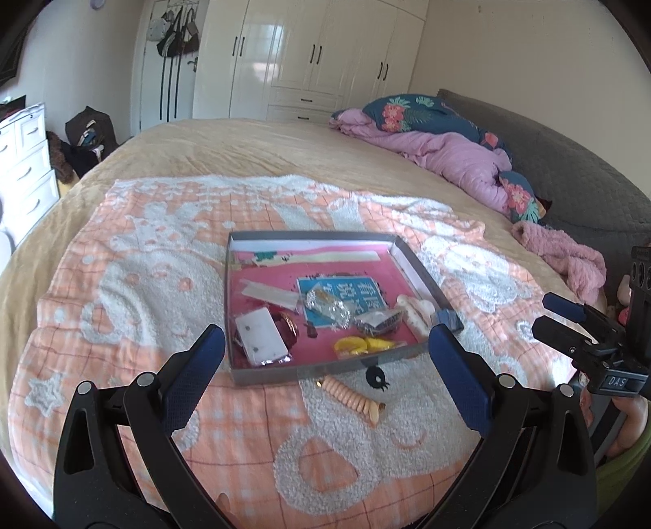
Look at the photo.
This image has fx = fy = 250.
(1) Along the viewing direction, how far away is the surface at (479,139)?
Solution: 118.0 centimeters
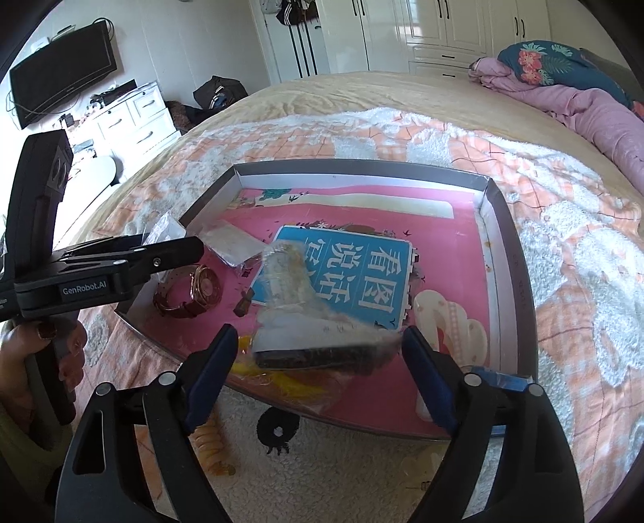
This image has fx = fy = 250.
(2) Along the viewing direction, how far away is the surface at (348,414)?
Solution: 12.4 centimeters
